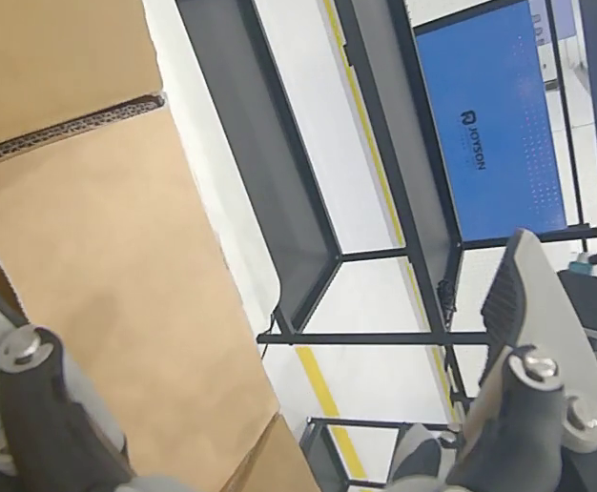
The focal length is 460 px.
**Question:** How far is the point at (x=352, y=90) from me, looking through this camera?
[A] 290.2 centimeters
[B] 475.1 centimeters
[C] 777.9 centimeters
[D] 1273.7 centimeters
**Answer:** A

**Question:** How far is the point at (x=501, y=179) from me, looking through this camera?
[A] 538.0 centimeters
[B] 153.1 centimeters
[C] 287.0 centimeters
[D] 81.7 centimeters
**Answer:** C

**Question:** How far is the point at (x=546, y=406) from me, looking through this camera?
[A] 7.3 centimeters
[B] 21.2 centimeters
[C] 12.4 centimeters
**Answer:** A

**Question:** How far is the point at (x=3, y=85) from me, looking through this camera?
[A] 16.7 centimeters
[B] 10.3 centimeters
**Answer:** A

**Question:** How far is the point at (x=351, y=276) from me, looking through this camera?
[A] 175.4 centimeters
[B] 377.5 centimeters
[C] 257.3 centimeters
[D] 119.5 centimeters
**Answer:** C

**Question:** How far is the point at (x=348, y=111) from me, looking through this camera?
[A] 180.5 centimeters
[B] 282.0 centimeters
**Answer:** B

